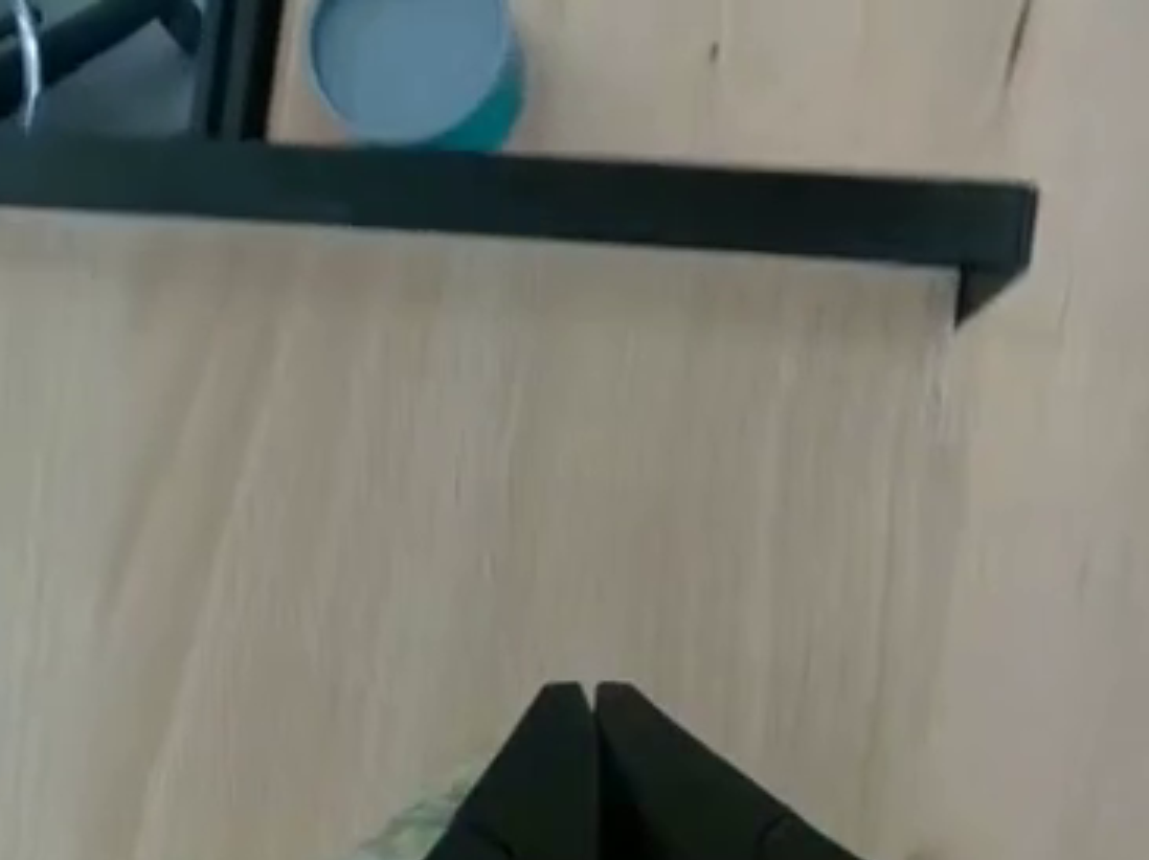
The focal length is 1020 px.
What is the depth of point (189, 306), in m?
0.188
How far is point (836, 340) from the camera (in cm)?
16.6
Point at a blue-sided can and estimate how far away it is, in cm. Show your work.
Pixel: (412, 64)
Edge pixels: (309, 76), (519, 76)
Size in the image = 519 - 309 = 210 px
Actual size: about 6.3 cm
Distance from the camera = focal length * actual size / size in the image = 1020 * 6.3 / 210 = 30.6 cm
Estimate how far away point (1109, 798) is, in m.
0.293
